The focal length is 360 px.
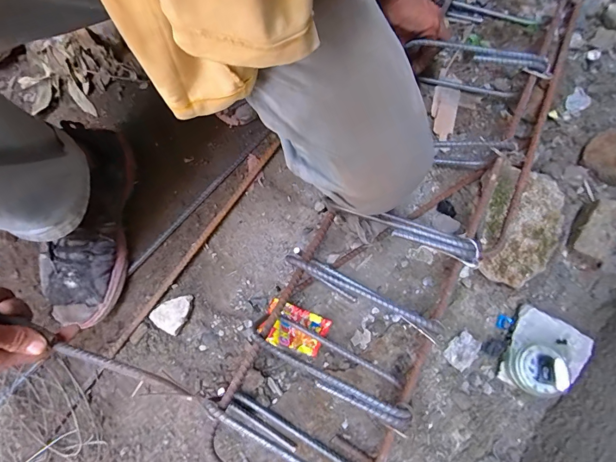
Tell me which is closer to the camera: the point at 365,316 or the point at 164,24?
the point at 164,24

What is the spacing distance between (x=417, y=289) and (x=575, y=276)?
0.221m

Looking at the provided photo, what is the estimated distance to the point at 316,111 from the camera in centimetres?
33.9

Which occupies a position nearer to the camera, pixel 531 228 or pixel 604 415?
pixel 604 415

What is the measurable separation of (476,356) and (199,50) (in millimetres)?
466

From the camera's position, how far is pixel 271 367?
0.492 meters

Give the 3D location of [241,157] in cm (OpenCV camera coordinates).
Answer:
(-10.9, -12.1, 58.9)

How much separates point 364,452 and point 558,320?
30.3 centimetres

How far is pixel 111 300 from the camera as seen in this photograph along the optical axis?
0.500m

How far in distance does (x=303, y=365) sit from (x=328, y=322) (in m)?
0.117

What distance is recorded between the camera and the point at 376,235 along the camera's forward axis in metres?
0.531

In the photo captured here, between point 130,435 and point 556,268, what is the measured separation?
62.8 cm

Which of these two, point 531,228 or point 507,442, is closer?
point 507,442

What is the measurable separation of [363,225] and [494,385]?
27.6 centimetres

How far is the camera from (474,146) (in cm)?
58.3

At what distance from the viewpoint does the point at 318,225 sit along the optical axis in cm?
55.8

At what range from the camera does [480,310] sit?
50.8cm

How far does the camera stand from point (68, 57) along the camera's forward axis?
595 mm

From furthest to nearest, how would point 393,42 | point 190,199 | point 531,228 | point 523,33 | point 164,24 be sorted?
point 523,33 → point 190,199 → point 531,228 → point 393,42 → point 164,24

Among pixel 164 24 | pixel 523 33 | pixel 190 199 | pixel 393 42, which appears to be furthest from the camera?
pixel 523 33

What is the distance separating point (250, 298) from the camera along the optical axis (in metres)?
0.525

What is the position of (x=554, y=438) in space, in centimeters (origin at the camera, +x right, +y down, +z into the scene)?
(28.9, 24.3, 42.1)

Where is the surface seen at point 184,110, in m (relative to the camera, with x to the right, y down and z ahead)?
(-0.111, -0.108, 0.324)
